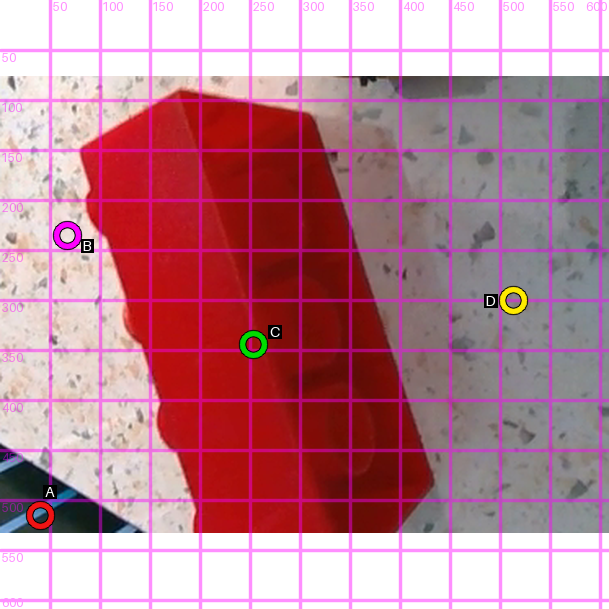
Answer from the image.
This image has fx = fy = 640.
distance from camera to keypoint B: 137 mm
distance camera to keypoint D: 91 mm
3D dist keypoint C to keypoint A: 94 mm
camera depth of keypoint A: 148 mm
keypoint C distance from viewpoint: 80 mm
